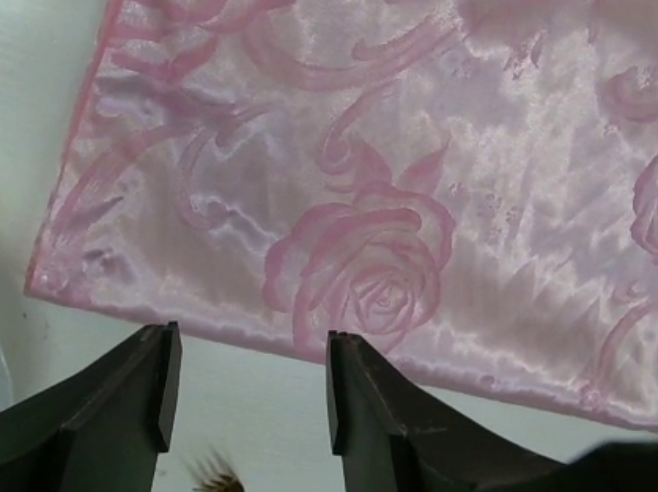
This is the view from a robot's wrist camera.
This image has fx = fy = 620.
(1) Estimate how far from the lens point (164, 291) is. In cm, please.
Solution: Its depth is about 30.0 centimeters.
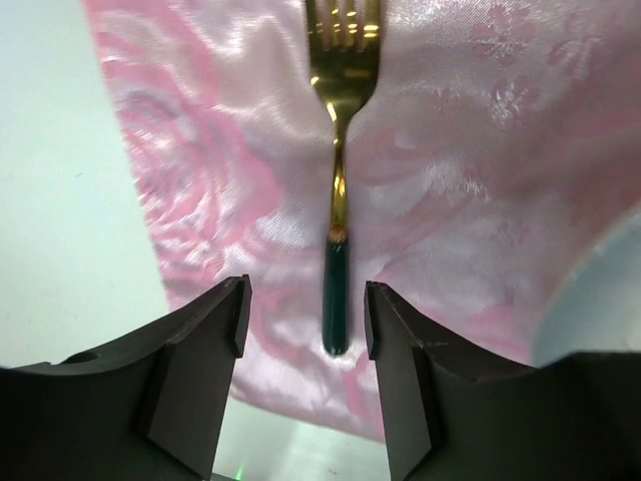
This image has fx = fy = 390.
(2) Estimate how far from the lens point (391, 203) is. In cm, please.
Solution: Its depth is about 15.7 centimeters.
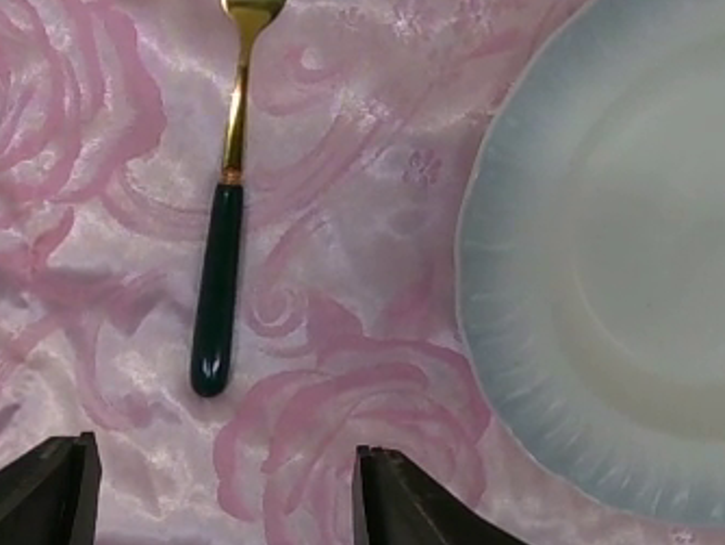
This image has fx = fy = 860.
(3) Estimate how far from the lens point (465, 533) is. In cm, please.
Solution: Its depth is about 10.1 centimeters.
